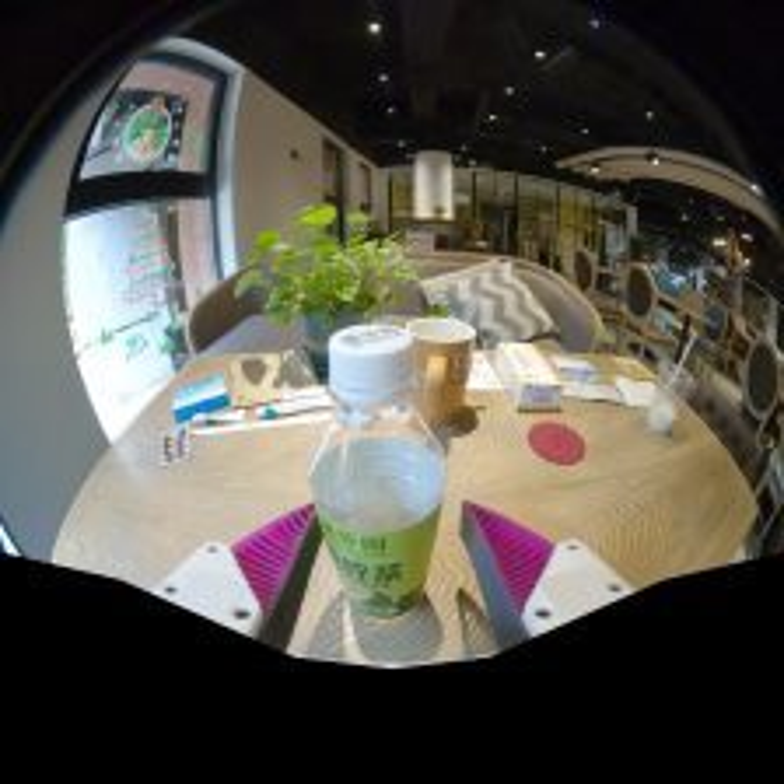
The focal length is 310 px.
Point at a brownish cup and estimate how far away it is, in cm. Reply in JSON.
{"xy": [442, 348], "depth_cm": 34.6}
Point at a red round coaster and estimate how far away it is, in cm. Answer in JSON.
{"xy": [561, 446], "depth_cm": 36.7}
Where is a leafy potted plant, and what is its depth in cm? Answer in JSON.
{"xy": [323, 281], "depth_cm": 45.5}
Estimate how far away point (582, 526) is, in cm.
25.1
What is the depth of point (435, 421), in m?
0.409
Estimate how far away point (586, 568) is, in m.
0.073
